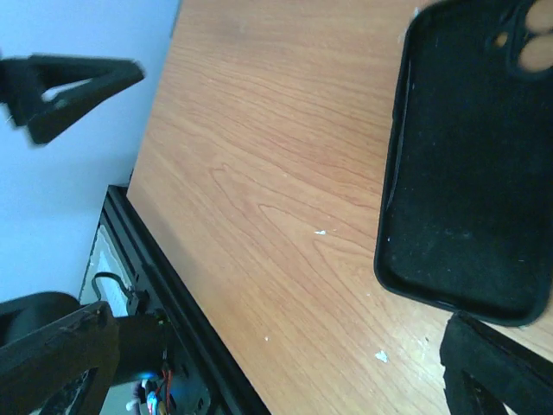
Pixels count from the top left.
From where the picture was taken, the surface at (426, 98) is about 17.8 cm away.
The scene depth at the surface at (340, 324) is 20.6 cm.
The surface at (39, 201) appears at a camera distance of 50.8 cm.
distance from the surface at (234, 383) to the surface at (217, 30) is roughly 34.0 cm
Looking at the surface at (234, 383) and the surface at (523, 77), the camera sits closer to the surface at (523, 77).
